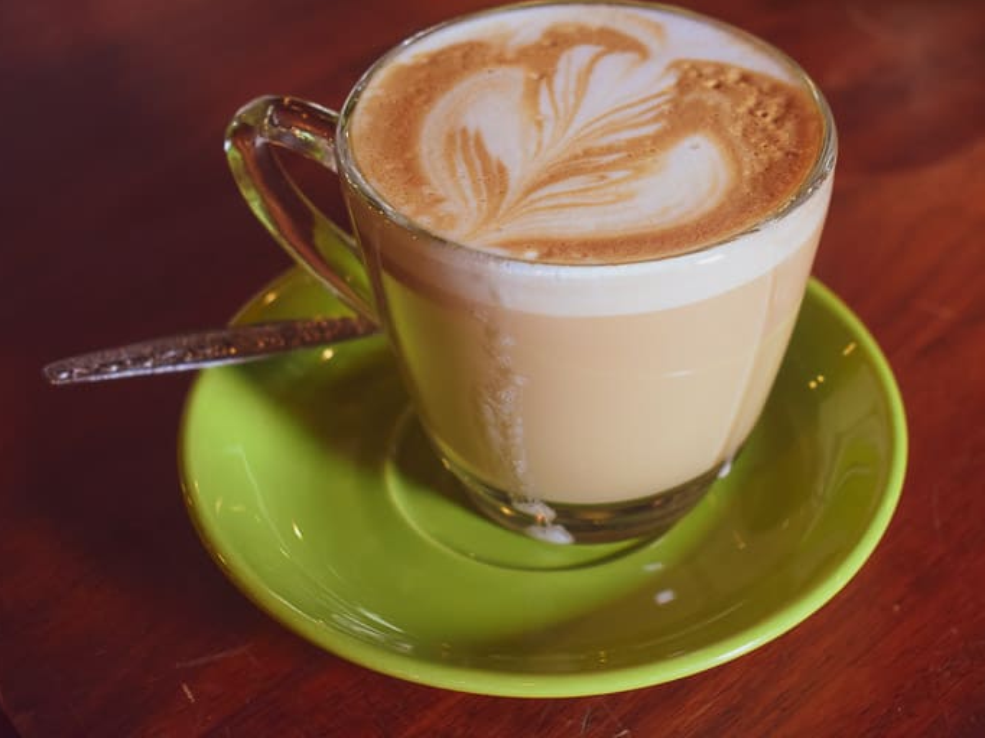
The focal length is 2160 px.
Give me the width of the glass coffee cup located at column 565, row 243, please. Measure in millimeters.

96 mm

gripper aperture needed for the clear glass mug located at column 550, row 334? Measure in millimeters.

100 mm

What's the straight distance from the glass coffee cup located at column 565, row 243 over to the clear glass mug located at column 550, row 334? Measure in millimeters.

17 mm

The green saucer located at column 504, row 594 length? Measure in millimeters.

135 mm

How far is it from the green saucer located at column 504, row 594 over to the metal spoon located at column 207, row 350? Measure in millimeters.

80 mm

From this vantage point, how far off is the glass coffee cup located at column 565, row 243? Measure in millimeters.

382 mm

